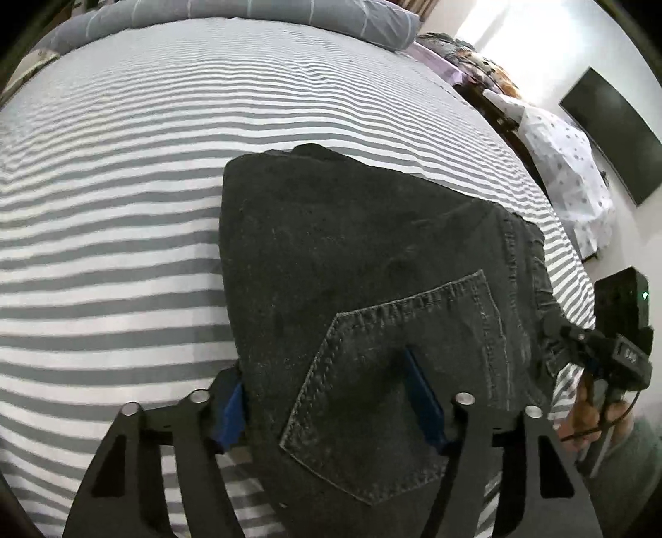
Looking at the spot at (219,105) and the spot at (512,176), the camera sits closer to the spot at (219,105).
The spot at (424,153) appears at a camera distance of 24.7cm.
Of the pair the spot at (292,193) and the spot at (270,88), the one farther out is the spot at (270,88).
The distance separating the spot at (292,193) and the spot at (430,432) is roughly 12.0cm.
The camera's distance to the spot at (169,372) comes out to 8.6cm.
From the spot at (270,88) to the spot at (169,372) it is 26.9cm.
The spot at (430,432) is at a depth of 6.8cm.
